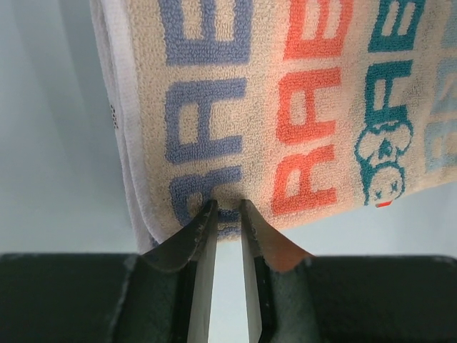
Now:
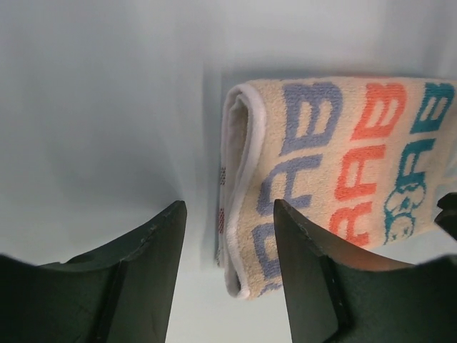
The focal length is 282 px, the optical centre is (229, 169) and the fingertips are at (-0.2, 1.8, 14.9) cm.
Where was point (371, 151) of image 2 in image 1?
[320, 76]
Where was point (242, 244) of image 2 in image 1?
[157, 206]
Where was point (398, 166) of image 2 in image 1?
[364, 96]
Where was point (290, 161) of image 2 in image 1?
[196, 84]
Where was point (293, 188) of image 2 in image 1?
[209, 125]
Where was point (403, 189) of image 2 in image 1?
[378, 129]
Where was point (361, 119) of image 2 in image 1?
[291, 25]
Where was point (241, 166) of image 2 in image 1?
[116, 84]
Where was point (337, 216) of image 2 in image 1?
[285, 166]
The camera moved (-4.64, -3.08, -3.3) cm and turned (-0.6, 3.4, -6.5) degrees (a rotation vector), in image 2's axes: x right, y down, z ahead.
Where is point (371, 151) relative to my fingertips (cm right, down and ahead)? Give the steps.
Match in image 1: (320, 76)
Lens distortion: small
Corrected for the turn = (320, 76) rotated by (0.6, -3.4, 6.5) degrees = (312, 84)
Shift in y = 84 - 151 = -67 px
Pixels from centre = 84 - 169 = -85 px
Depth = (focal length * move down - pixels from centre * move ahead) / shift = (282 * (-3.08) - (-85) * (-3.3)) / (-67) = (-868.56 - 280.5) / (-67) = -1149.06 / (-67) = 17.2 cm
Right of the camera = (x - centre x) * depth / focal length = (371 - 229) * 17.2 / 282 = 8.7 cm
Down from the camera = (y - centre y) * depth / focal length = (151 - 169) * 17.2 / 282 = -1.1 cm
Offset = (right, down, depth) - fingertips = (8.7, -1.1, 17.2) - (-0.2, 1.8, 14.9) = (8.9, -2.9, 2.3) cm
Would the fingertips close on that exact spot? no
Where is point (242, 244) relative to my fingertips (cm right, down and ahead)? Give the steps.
Match in image 1: (157, 206)
Lens distortion: small
Corrected for the turn = (157, 206) rotated by (0.6, -3.4, 6.5) degrees = (135, 194)
Shift in x = 135 - 242 = -107 px
Pixels from centre = 135 - 229 = -94 px
Depth = (focal length * move right - pixels from centre * move ahead) / shift = (282 * (-4.64) - (-94) * (-3.3)) / (-107) = (-1308.48 - 310.2) / (-107) = -1618.68 / (-107) = 15.1 cm
Right of the camera = (x - centre x) * depth / focal length = (242 - 229) * 15.1 / 282 = 0.7 cm
Down from the camera = (y - centre y) * depth / focal length = (244 - 169) * 15.1 / 282 = 4.0 cm
Offset = (right, down, depth) - fingertips = (0.7, 4.0, 15.1) - (-0.2, 1.8, 14.9) = (0.9, 2.2, 0.2) cm
Would the fingertips close on that exact spot? maybe
